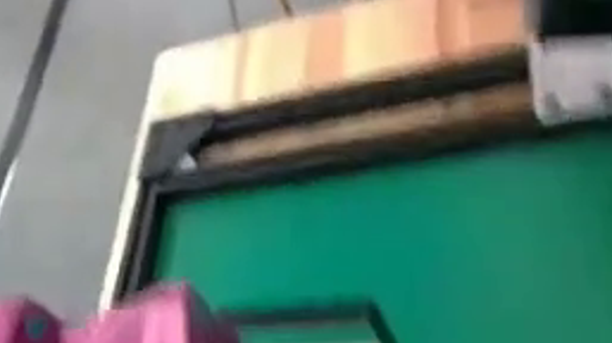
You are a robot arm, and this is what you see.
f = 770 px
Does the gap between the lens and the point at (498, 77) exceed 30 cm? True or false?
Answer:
true
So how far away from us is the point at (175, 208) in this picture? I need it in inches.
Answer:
Approximately 23.7 in.
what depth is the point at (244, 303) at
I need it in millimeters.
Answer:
525 mm, roughly.
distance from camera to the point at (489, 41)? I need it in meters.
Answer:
Around 0.586 m.
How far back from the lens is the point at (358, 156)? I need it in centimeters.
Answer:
I'd estimate 55.9 cm.
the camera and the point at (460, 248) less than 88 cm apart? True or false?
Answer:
true
